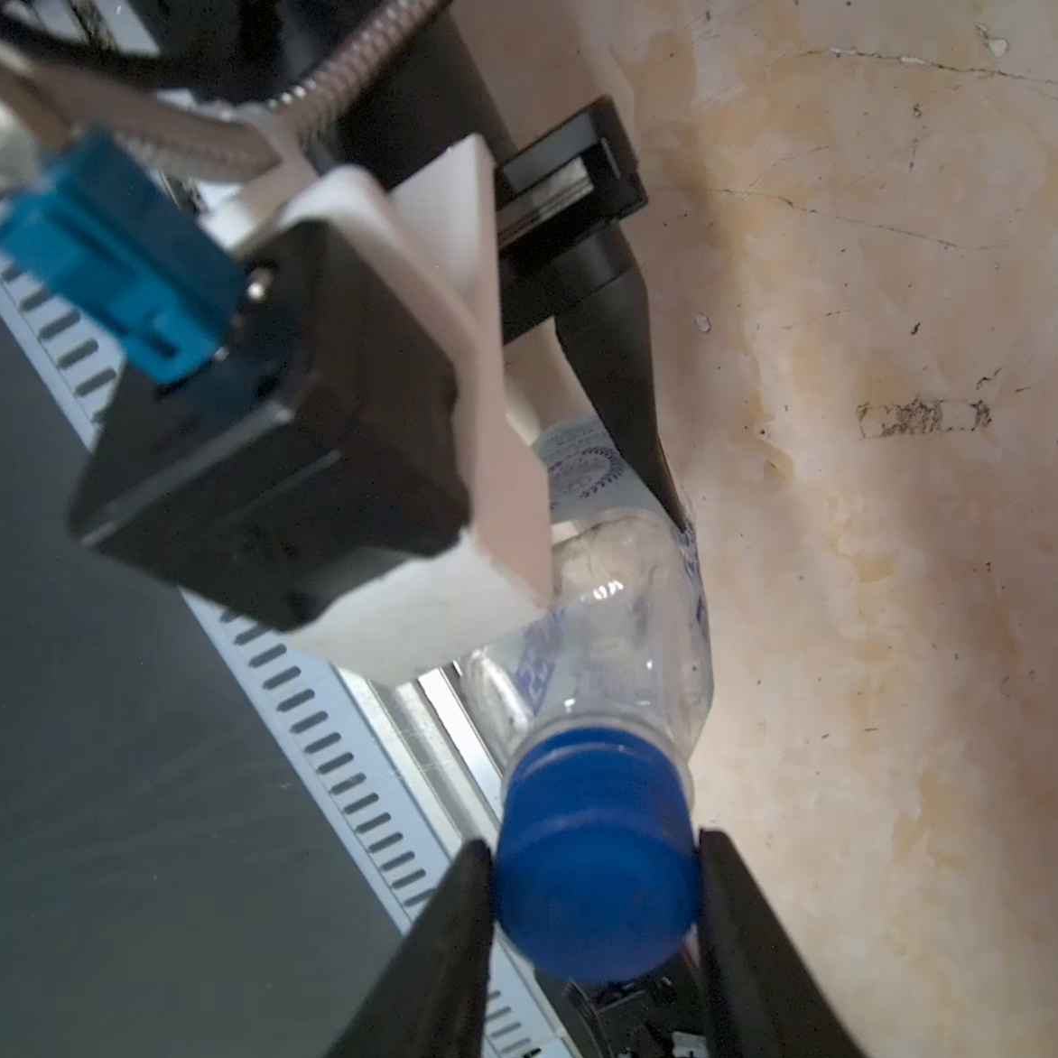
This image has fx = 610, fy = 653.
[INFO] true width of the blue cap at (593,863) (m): 0.03
